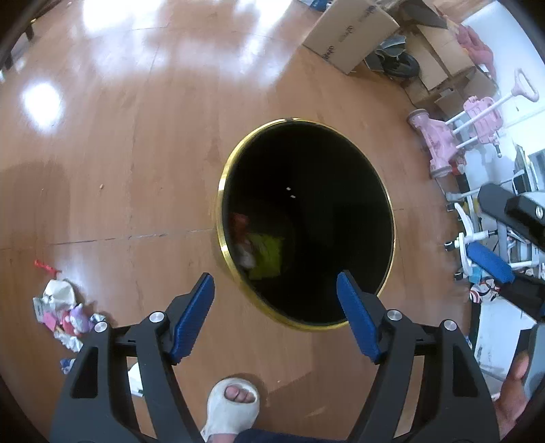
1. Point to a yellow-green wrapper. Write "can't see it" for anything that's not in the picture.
x=267, y=254
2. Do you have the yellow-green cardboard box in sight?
Nope.
